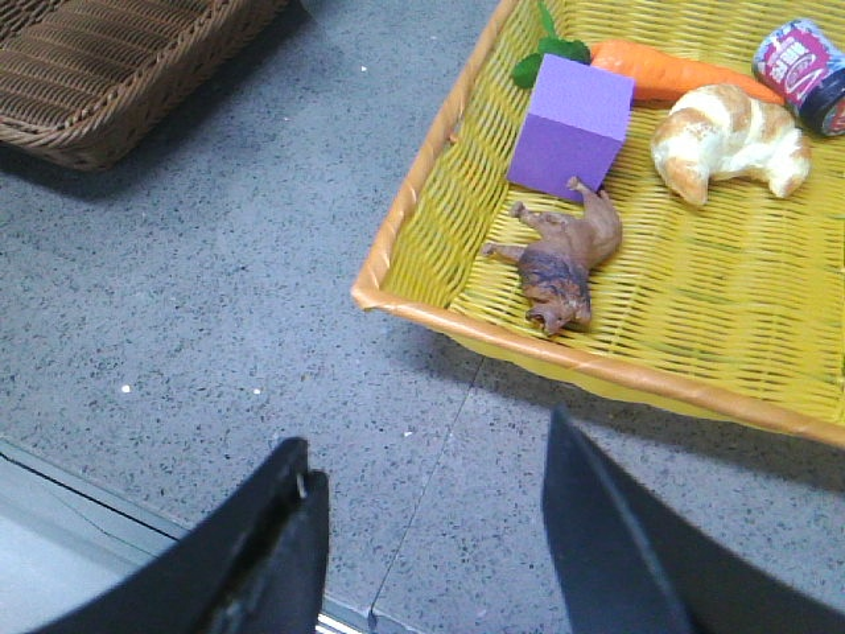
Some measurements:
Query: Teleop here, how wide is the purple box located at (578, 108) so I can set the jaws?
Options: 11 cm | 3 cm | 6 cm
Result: 6 cm
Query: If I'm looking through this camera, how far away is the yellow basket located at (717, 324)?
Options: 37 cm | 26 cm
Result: 37 cm
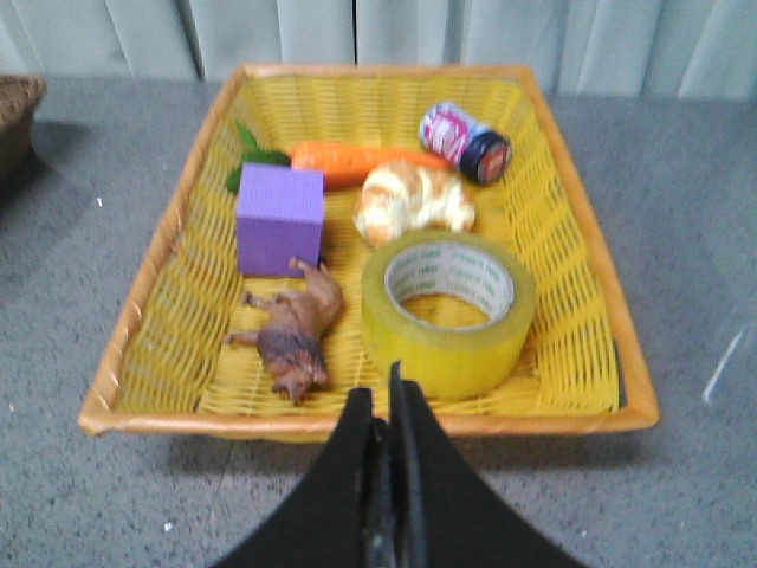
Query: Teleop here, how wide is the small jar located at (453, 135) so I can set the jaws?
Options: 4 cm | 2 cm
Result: 4 cm
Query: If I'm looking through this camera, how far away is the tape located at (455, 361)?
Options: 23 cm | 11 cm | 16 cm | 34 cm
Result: 34 cm
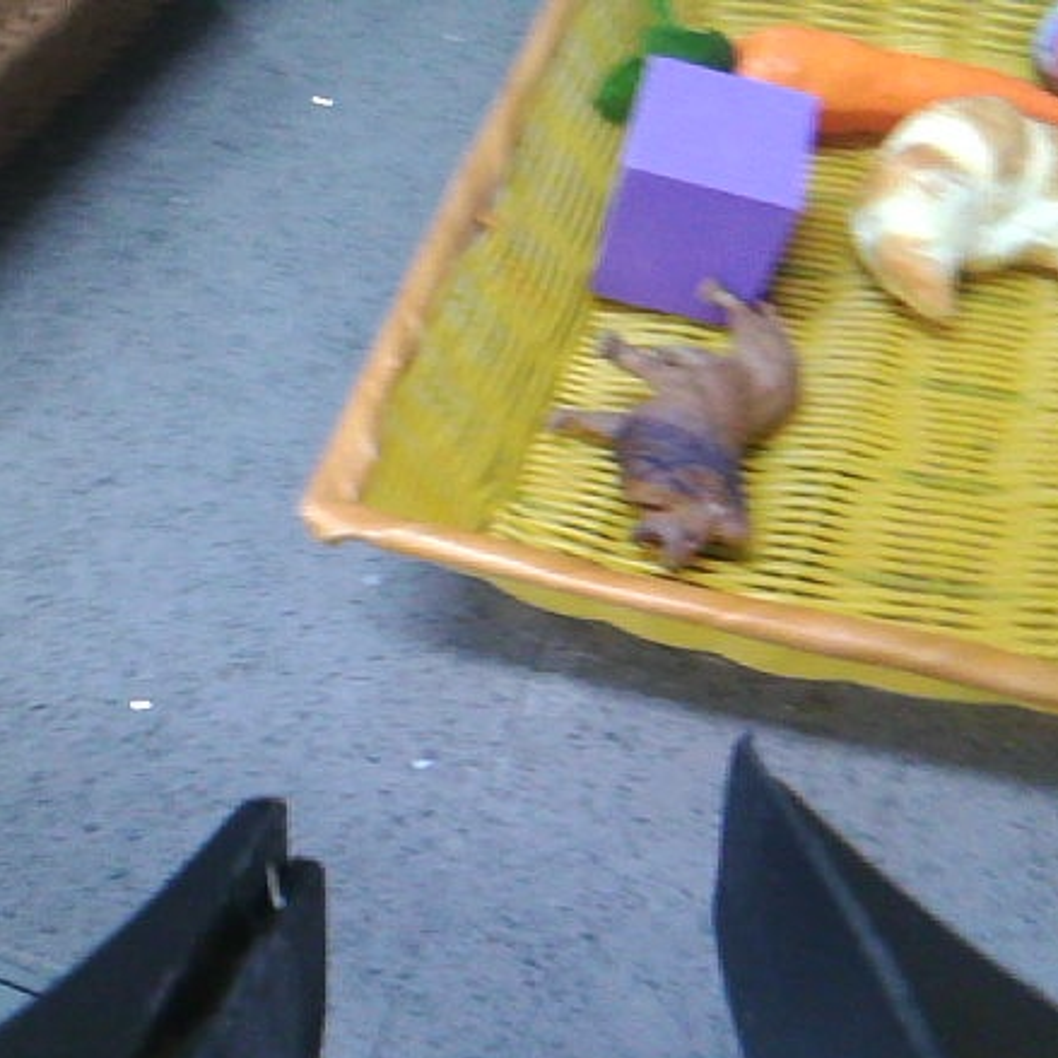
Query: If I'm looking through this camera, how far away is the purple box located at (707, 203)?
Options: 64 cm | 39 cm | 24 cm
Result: 39 cm
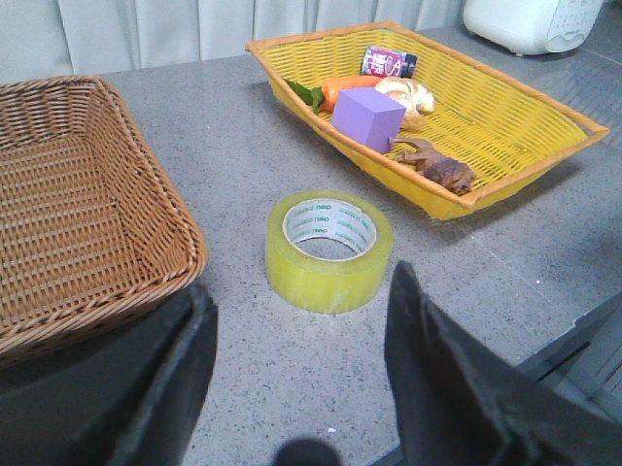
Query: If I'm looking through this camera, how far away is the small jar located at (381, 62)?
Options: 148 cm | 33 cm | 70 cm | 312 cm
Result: 70 cm
